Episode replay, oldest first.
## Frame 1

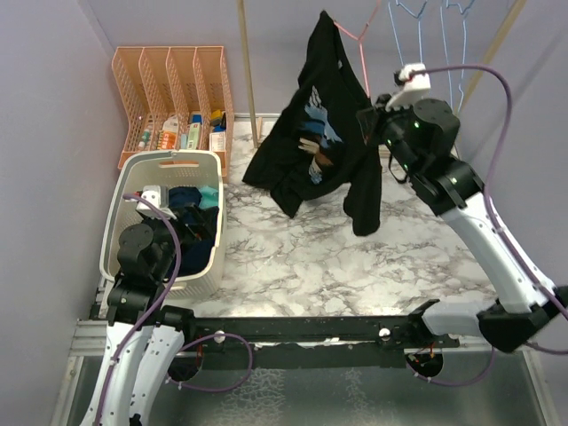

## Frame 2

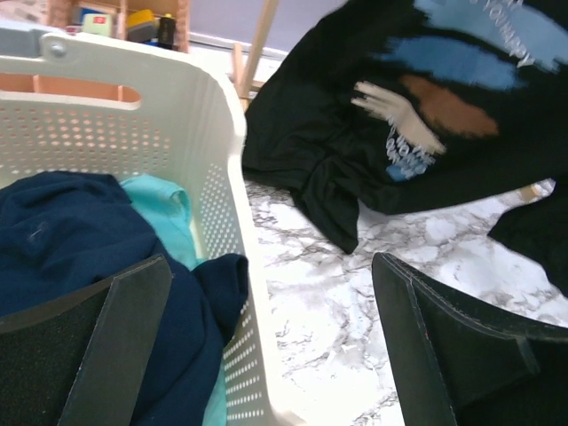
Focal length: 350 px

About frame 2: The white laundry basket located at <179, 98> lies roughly 9 in from the fingertips.
